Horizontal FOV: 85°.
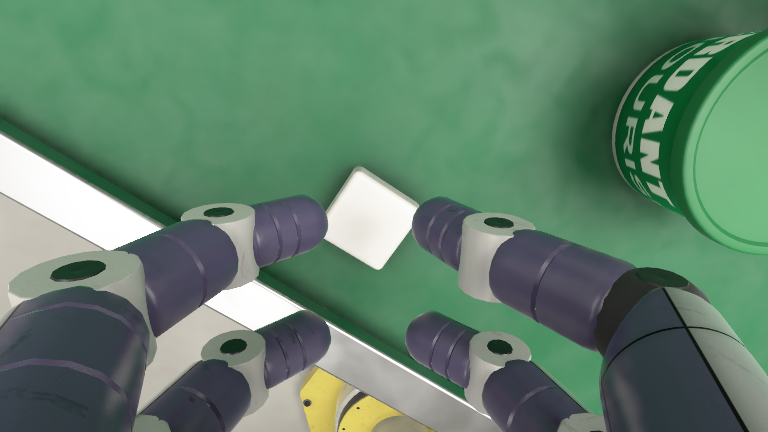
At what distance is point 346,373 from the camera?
0.987ft

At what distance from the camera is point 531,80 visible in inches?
10.12

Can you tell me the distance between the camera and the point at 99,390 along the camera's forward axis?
0.07 metres

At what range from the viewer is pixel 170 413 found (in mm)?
140

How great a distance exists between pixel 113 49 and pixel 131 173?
73 mm

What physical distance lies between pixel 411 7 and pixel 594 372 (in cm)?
29.7

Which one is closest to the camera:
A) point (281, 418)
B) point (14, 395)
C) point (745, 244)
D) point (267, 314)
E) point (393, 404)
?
point (14, 395)

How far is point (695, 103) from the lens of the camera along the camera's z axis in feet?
0.64

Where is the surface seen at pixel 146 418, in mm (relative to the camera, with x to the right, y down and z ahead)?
(-77, 66, 137)

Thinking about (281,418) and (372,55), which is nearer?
(372,55)

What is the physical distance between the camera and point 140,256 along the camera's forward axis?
0.12m

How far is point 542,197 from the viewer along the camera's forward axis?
0.924 feet

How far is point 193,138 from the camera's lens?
26.2 centimetres

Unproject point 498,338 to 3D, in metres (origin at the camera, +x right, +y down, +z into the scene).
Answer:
(0.051, 0.054, 0.186)

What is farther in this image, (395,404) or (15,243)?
(15,243)

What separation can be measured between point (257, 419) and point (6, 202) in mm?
939

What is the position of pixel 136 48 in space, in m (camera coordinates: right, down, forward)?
(-0.143, -0.097, 0.244)

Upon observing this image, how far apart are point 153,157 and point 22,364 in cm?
21.9

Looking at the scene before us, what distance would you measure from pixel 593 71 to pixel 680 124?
7.2 cm

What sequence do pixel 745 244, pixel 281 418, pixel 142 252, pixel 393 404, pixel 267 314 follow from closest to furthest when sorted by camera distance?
pixel 142 252
pixel 745 244
pixel 267 314
pixel 393 404
pixel 281 418

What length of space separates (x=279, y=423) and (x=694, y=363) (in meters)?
1.50

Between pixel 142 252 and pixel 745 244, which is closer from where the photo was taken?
pixel 142 252

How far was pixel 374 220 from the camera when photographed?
26.2 cm
